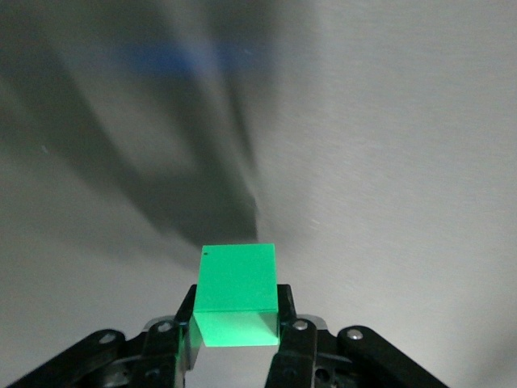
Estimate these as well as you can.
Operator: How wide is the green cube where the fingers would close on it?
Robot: 1.3 inches.
